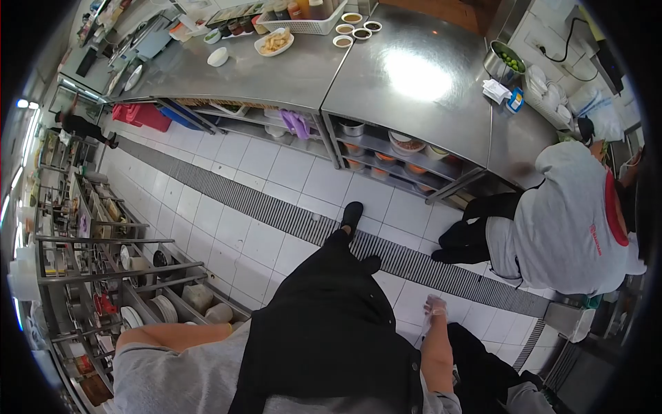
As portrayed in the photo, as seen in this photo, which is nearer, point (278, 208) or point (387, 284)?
point (387, 284)

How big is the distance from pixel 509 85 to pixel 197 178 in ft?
7.650

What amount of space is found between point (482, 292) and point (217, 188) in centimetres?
235.6

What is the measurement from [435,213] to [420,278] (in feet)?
1.523

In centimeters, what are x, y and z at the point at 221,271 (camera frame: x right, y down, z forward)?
(-90.9, 50.3, 157.6)

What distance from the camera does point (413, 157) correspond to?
2.681ft

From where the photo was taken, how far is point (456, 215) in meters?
1.290

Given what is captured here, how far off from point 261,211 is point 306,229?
1.234 feet

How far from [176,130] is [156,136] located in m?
0.422

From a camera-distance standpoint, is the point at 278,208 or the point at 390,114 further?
the point at 278,208

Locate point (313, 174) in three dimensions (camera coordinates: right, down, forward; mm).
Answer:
(-113, -268, 1531)

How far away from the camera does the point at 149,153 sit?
1917 mm

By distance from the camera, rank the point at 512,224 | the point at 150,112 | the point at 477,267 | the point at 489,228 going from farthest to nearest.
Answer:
the point at 150,112 → the point at 477,267 → the point at 489,228 → the point at 512,224

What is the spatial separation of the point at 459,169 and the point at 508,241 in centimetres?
36.5

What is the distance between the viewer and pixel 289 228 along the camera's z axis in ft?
5.049

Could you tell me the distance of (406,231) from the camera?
54.34 inches

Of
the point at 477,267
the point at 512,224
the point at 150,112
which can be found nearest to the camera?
the point at 512,224

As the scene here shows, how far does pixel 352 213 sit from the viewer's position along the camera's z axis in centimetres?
142.3

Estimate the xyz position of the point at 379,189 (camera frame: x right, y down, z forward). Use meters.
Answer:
(0.340, -0.152, 1.416)

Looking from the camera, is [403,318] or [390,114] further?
[403,318]

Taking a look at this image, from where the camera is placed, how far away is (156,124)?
1762mm

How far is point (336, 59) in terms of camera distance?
2.066 feet

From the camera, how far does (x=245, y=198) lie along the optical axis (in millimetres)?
1601
